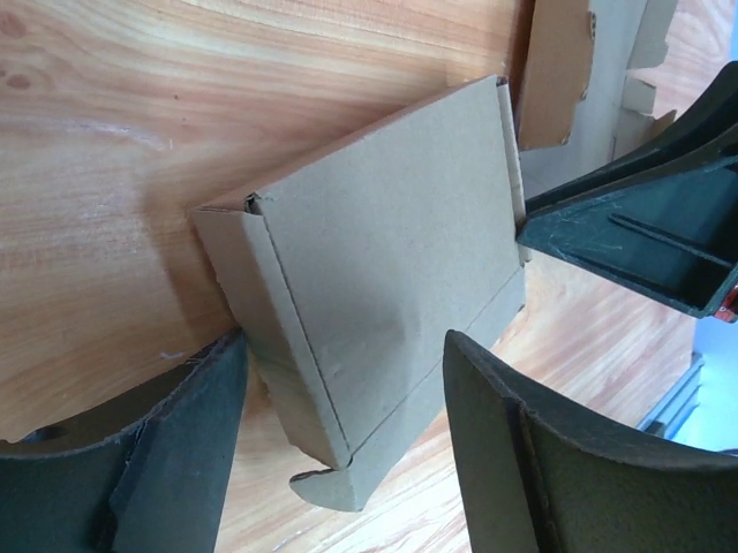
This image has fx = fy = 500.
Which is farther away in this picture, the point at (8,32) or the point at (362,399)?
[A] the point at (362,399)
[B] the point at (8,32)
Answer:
[A] the point at (362,399)
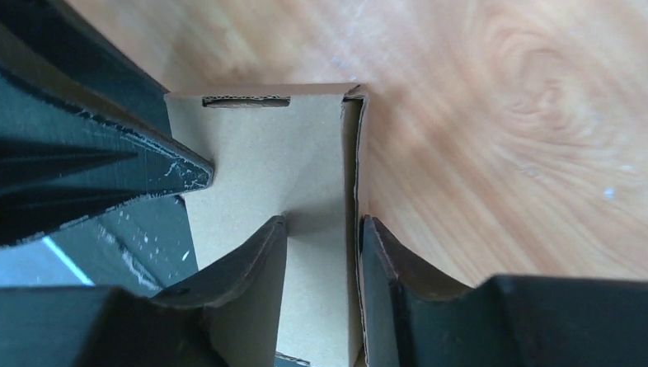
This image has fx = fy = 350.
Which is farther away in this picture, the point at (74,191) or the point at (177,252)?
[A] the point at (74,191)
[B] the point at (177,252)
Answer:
[B] the point at (177,252)
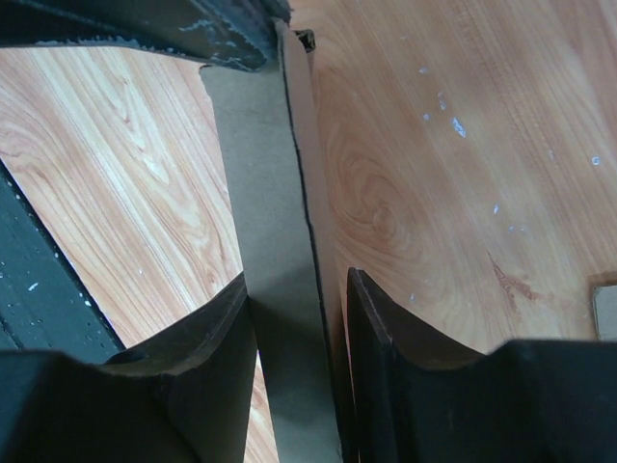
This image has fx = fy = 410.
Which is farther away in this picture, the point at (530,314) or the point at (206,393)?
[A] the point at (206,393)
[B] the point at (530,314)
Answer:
[B] the point at (530,314)
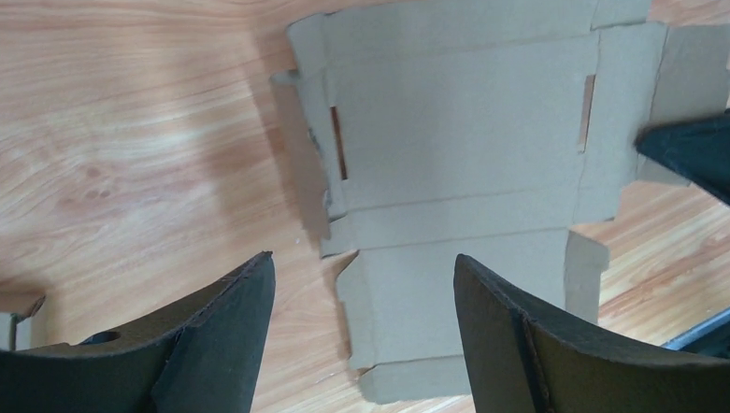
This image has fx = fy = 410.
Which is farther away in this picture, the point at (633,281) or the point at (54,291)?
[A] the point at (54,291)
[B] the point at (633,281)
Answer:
[B] the point at (633,281)
